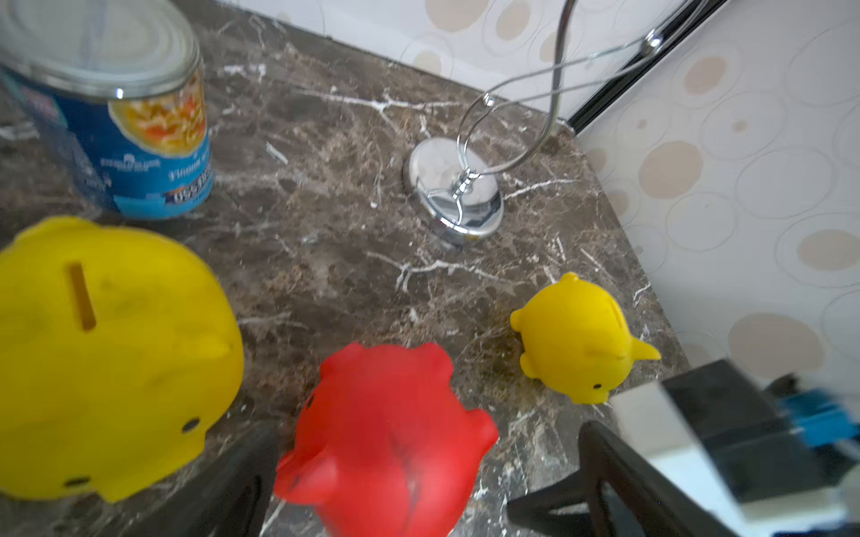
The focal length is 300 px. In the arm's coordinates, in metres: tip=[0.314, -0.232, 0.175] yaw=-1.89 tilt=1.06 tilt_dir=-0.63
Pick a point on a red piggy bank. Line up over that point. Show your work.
Red piggy bank: at (383, 461)
Where the gripper would land: (355, 441)
Gap right in the image ≈ 0.014 m
Gap up in the image ≈ -0.008 m
Image right, in the arm's axes = (cos(yaw), sin(yaw)) = (cos(-1.89), sin(-1.89)) = (-0.314, -0.949)
Image up, in the arm's axes = (-sin(yaw), cos(yaw)) = (0.949, -0.314)
Move = gap right × image right + gap up × image up = 0.014 × (-0.314, -0.949) + (-0.008) × (0.949, -0.314) = (-0.012, -0.011) m
Goal = tip + move = (0.314, -0.232) + (-0.012, -0.011) = (0.302, -0.243) m
Length of the move = √((-0.012)² + (-0.011)²) = 0.016 m
Lined up to begin with (within 0.02 m)? 0.016 < 0.02, so yes
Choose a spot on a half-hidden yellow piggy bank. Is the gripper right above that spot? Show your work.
Half-hidden yellow piggy bank: at (583, 349)
Where the gripper would land: (355, 441)
Gap right in the image ≈ 0.209 m
Gap up in the image ≈ 0.071 m
Image right, in the arm's axes = (cos(yaw), sin(yaw)) = (cos(-1.89), sin(-1.89)) = (-0.314, -0.949)
Image up, in the arm's axes = (-sin(yaw), cos(yaw)) = (0.949, -0.314)
Move = gap right × image right + gap up × image up = 0.209 × (-0.314, -0.949) + 0.071 × (0.949, -0.314) = (0.002, -0.221) m
Goal = tip + move = (0.314, -0.232) + (0.002, -0.221) = (0.316, -0.453) m
Length of the move = √(0.002² + (-0.221)²) = 0.221 m
Lined up (within 0.02 m)? 0.221 ≥ 0.02, so no
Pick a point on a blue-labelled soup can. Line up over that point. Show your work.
Blue-labelled soup can: at (100, 62)
Where the gripper would land: (355, 441)
Gap right in the image ≈ -0.150 m
Gap up in the image ≈ 0.149 m
Image right, in the arm's axes = (cos(yaw), sin(yaw)) = (cos(-1.89), sin(-1.89)) = (-0.314, -0.949)
Image up, in the arm's axes = (-sin(yaw), cos(yaw)) = (0.949, -0.314)
Move = gap right × image right + gap up × image up = -0.150 × (-0.314, -0.949) + 0.149 × (0.949, -0.314) = (0.189, 0.096) m
Goal = tip + move = (0.314, -0.232) + (0.189, 0.096) = (0.503, -0.136) m
Length of the move = √(0.189² + 0.096²) = 0.212 m
Lined up to begin with (within 0.02 m)? 0.212 ≥ 0.02, so no
